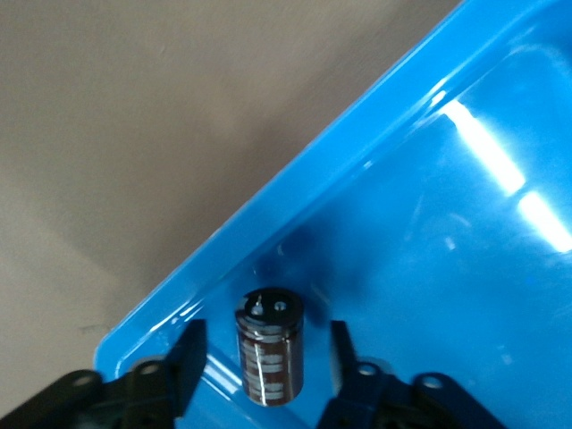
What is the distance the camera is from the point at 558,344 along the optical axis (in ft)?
0.50

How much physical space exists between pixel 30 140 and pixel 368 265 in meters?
0.16

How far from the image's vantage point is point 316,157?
10.5 cm

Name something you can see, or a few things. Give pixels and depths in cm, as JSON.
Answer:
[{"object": "tray floor", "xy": [429, 224], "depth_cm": 13.8}, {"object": "dark brown electrolytic capacitor", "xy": [270, 343], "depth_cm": 12.9}]

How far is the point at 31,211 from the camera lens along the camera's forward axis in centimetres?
17.2

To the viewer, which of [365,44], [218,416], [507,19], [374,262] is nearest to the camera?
[507,19]

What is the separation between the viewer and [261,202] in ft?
0.37

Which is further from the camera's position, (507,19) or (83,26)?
(83,26)

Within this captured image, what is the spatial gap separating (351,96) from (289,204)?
0.05m

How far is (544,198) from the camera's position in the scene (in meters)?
0.13

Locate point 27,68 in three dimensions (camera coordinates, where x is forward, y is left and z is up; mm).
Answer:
(143, 109, 62)

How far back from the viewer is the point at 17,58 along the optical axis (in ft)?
0.47

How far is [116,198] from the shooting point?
16.2 centimetres

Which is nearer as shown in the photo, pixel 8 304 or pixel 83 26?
pixel 83 26

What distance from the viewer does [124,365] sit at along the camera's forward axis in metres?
0.16

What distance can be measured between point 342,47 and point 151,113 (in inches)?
3.17

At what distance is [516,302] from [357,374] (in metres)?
0.08

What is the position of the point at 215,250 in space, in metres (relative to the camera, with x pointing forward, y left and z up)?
(0.123, 0.026, -0.012)
